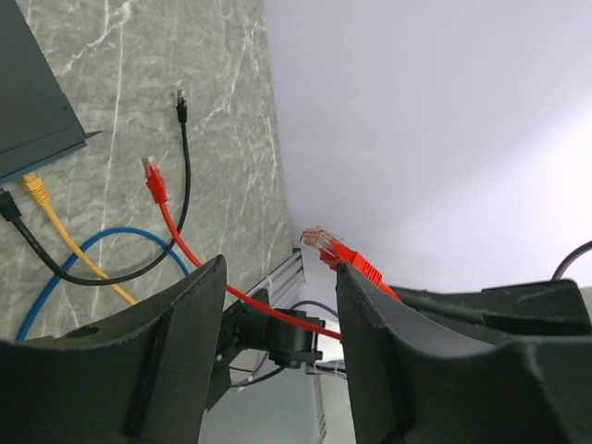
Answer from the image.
In this image, the depth of pixel (154, 117) is roughly 46 cm.
The scene depth at pixel (319, 399) is 101 cm.
The estimated depth of pixel (280, 180) from the camera is 79 cm.
